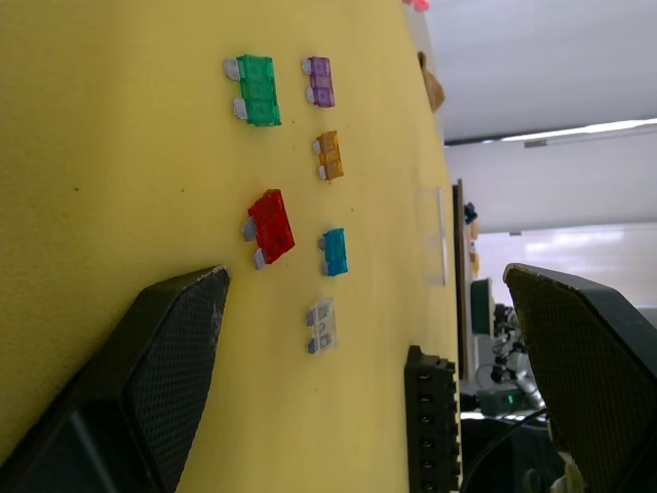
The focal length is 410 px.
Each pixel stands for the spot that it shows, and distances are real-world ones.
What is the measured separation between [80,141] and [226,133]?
0.137 ft

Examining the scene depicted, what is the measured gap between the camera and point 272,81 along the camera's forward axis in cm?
11.8

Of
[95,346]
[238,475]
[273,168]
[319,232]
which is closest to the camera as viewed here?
[95,346]

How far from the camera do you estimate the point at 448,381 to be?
28.2cm

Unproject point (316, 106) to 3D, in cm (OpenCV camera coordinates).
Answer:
(-0.2, -5.5, 16.1)

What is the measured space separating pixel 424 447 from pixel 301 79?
0.25m

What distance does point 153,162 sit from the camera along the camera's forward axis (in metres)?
0.08

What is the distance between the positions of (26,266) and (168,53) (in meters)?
0.05

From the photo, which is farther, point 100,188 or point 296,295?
point 296,295

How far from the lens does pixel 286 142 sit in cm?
13.3

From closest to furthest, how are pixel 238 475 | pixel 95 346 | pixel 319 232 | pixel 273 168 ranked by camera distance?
pixel 95 346
pixel 238 475
pixel 273 168
pixel 319 232

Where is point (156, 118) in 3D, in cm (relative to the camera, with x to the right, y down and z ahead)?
(-3.3, -2.5, 8.0)

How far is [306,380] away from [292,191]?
63mm

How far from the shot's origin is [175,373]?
65 millimetres

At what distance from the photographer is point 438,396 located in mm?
281

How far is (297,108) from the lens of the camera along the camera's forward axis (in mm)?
144

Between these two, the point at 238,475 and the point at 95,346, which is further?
the point at 238,475

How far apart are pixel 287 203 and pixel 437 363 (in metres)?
0.21

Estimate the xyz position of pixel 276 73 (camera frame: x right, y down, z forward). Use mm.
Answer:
(-15, -55, 130)

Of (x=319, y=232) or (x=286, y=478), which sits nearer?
(x=286, y=478)

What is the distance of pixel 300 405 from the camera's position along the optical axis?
0.13 m

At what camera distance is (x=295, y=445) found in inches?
4.78

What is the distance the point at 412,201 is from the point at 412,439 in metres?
0.19
